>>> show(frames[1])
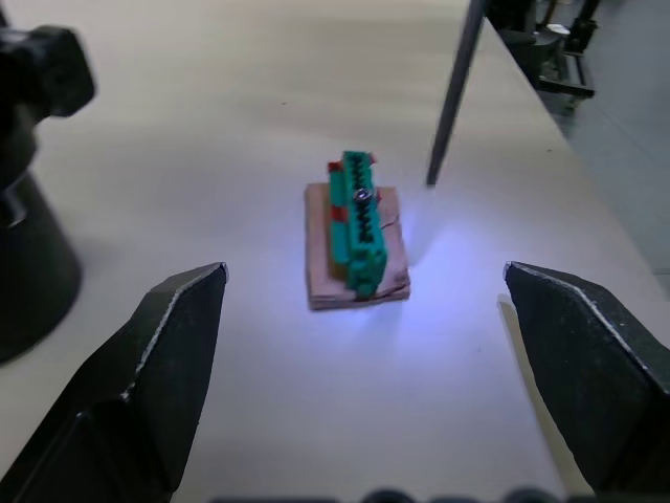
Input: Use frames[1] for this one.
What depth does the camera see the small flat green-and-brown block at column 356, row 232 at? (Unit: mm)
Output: 104mm
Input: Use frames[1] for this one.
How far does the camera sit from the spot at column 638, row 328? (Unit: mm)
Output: 65mm
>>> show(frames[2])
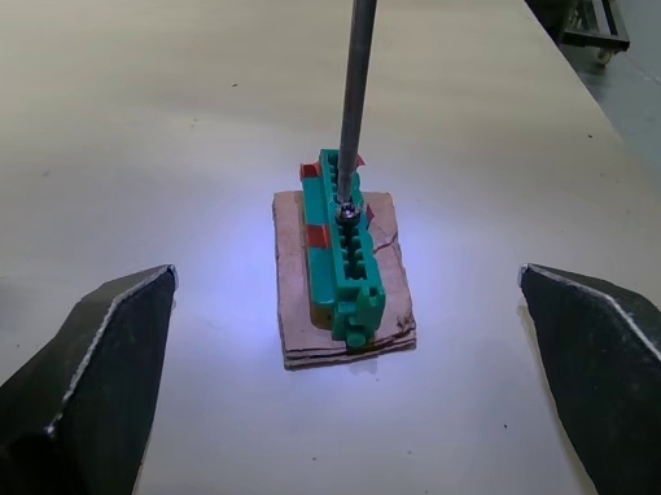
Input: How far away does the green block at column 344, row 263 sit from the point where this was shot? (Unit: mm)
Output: 92mm
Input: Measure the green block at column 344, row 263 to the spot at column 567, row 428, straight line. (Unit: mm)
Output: 46mm
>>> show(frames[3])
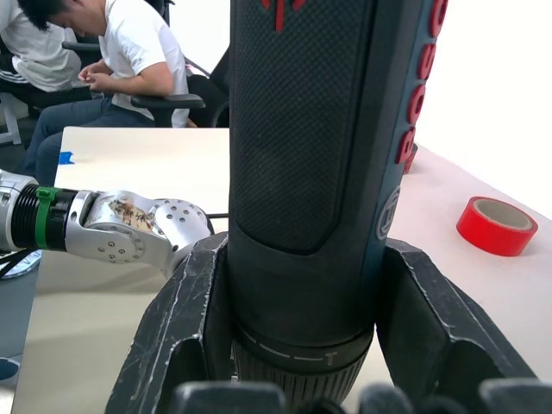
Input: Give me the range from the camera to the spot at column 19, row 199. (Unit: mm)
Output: 270mm
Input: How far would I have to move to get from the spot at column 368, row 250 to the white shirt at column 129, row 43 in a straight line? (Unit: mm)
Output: 1273mm
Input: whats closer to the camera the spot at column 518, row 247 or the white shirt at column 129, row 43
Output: the spot at column 518, row 247
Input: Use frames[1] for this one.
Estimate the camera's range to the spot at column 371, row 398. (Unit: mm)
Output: 89mm
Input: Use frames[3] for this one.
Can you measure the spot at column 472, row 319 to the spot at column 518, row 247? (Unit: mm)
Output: 519mm
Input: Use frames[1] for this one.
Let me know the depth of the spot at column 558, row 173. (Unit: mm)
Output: 150mm
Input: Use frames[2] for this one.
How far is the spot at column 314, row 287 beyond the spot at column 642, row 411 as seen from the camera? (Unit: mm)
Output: 26mm
